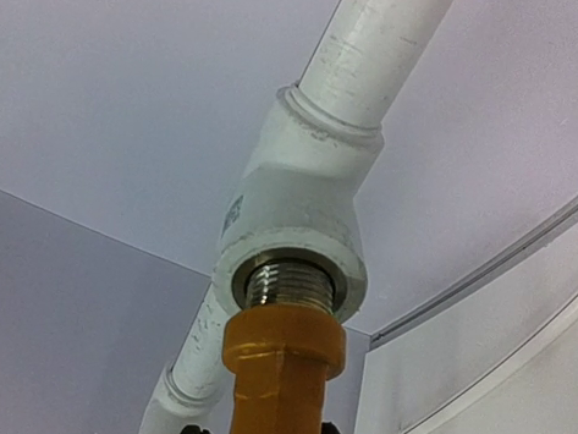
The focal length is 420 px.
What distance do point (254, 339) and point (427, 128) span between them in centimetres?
43.9

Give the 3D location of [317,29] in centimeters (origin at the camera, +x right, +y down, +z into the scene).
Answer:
(3.1, -19.0, 40.2)

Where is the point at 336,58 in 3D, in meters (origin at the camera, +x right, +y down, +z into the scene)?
(0.012, -0.040, 0.101)

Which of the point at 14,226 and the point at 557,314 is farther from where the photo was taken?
the point at 14,226

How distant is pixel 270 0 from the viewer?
0.384 metres

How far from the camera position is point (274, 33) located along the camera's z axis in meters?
0.414

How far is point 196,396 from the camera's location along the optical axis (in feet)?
0.601

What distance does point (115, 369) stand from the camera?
66.4 cm

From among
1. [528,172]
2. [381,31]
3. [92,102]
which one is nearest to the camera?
[381,31]

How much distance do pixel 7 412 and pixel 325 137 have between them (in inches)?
28.53

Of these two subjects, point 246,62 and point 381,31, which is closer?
point 381,31

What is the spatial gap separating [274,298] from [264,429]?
2.8 centimetres

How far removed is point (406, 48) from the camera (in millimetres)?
97

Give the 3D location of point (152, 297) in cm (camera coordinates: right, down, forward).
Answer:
(-26.3, 15.5, 77.1)

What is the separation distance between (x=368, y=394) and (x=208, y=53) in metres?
0.663

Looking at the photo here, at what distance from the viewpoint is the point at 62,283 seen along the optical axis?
0.707 meters

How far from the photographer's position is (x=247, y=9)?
0.395 meters

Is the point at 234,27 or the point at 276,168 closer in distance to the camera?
the point at 276,168

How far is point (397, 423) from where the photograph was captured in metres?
0.630

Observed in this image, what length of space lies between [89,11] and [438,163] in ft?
1.501

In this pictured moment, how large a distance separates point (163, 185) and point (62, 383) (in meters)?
0.385

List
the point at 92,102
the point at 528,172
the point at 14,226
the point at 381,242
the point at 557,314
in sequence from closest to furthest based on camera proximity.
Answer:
the point at 557,314
the point at 528,172
the point at 92,102
the point at 381,242
the point at 14,226

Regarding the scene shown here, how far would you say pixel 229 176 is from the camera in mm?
599
